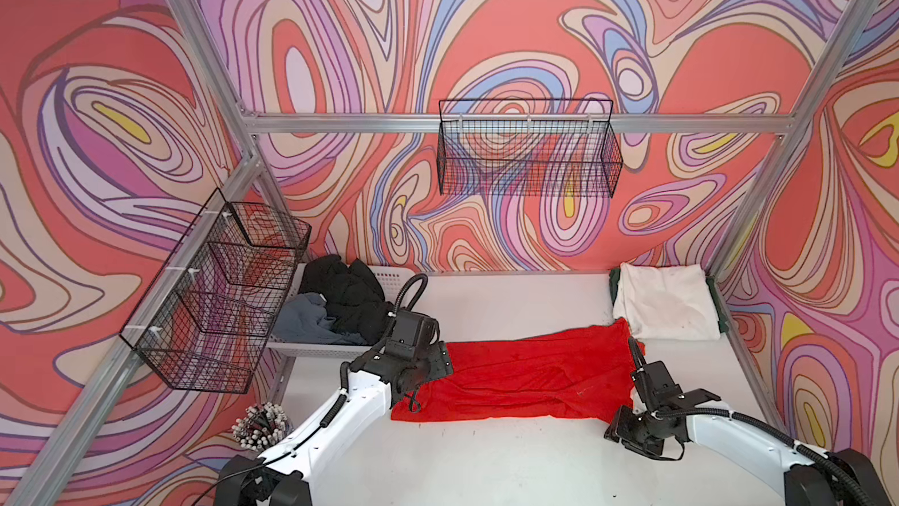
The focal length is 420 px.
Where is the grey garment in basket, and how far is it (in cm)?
(303, 320), 100.7 cm
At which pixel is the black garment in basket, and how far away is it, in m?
(357, 305), 1.005 m
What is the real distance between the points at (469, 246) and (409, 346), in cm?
62.1
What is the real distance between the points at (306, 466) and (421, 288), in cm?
37.3
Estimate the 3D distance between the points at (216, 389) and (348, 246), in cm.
60.3
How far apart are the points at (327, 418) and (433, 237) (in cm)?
78.1
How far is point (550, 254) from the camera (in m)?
1.249
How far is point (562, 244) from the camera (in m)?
1.224
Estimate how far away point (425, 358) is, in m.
0.767
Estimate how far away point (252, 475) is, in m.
0.451
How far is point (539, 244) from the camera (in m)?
1.225
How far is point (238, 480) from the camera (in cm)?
41.9
